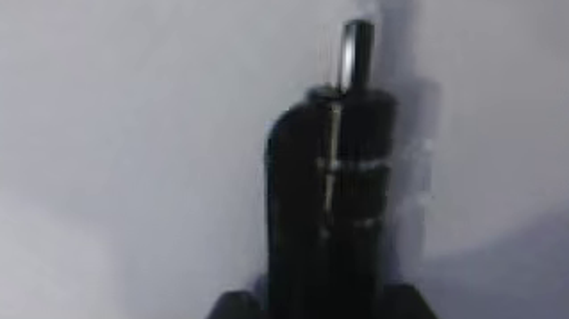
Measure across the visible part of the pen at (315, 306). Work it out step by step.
Actual size ≈ 1.3 cm
Opposite edges: (268, 302), (371, 312)
Apparent size = √((371 − 268)² + (312 − 302)²) = 103 px
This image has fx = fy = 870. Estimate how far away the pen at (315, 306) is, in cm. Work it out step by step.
Depth = focal length × actual size / apparent size = 870 × 1.3 / 103 = 11.0 cm
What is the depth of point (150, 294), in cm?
12.4
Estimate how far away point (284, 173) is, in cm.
10.8
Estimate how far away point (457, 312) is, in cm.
11.9
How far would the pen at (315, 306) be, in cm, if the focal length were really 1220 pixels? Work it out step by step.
Depth = focal length × actual size / apparent size = 1220 × 1.3 / 103 = 15.4 cm
